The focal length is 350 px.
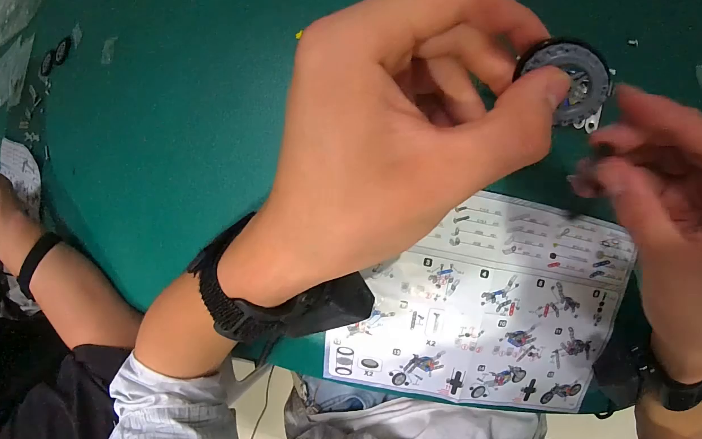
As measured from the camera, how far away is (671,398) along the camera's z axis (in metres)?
0.131

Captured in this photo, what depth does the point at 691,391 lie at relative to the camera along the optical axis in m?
0.118

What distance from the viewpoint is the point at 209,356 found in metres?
0.228

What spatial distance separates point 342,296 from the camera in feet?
0.663

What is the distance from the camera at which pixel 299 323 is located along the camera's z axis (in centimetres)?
20.3

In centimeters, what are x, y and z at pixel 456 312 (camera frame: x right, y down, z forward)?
(7.6, 6.6, 23.5)

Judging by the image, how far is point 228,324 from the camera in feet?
0.549

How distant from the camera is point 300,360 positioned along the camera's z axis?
0.899 ft

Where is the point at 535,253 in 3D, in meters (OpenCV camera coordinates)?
(0.129, 0.021, 0.219)

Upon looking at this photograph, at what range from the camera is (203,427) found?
21.8 cm

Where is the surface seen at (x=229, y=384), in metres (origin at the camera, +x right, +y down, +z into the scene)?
(-0.281, 0.348, 0.674)

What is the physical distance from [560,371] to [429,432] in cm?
17.1

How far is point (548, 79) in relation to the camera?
9.3cm

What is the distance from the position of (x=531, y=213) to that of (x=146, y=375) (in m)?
0.313
